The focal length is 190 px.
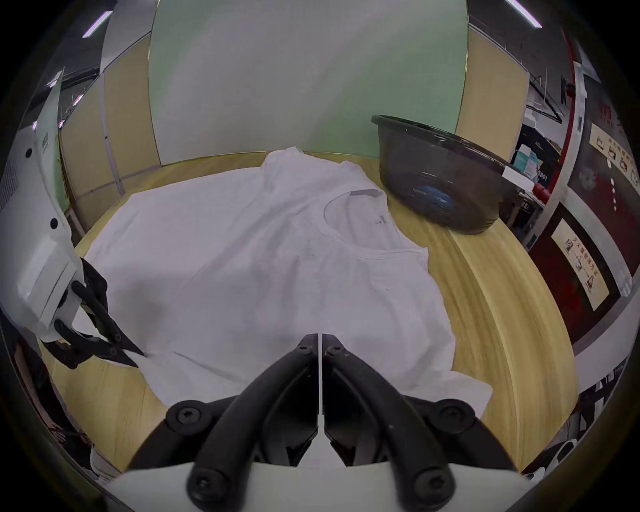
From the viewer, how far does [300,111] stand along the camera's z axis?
1.559 ft

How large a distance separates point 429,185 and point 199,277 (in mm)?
360

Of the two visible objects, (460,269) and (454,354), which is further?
(460,269)

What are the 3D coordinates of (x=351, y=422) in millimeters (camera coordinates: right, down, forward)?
(13, 70, 59)

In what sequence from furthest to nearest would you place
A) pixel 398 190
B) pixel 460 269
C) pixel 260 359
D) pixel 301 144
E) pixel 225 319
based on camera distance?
pixel 301 144
pixel 398 190
pixel 460 269
pixel 225 319
pixel 260 359

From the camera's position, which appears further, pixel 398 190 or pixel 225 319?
pixel 398 190

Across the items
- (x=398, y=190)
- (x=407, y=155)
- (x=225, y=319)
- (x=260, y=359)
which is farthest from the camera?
(x=398, y=190)

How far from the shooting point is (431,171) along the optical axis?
0.24 meters

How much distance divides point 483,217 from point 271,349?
37.8cm

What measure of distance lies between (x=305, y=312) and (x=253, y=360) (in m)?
0.07

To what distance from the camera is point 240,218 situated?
0.920ft

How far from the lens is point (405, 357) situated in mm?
145

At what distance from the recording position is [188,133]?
0.49 m

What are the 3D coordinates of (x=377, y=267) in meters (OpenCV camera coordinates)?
(0.068, 0.013, 0.221)

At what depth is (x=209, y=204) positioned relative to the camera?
0.31 m

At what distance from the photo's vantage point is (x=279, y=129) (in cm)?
51.6

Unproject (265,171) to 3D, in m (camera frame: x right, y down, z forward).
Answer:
(-0.127, -0.196, 0.399)

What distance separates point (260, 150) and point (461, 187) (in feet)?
1.96

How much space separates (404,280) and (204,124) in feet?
2.48

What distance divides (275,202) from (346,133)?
39.9cm

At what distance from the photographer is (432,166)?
0.23m

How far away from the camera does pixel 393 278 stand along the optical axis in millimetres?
209

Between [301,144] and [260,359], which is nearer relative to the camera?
[260,359]
